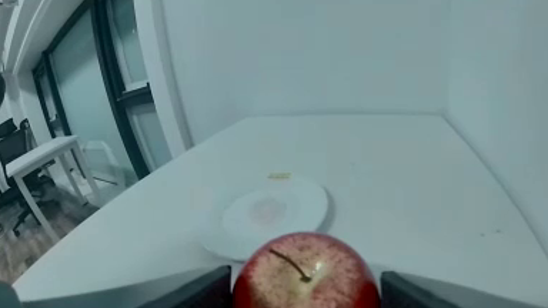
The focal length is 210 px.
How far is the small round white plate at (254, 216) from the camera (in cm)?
26.3
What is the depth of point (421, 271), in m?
0.173
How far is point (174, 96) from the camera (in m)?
0.753
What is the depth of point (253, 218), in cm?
25.7
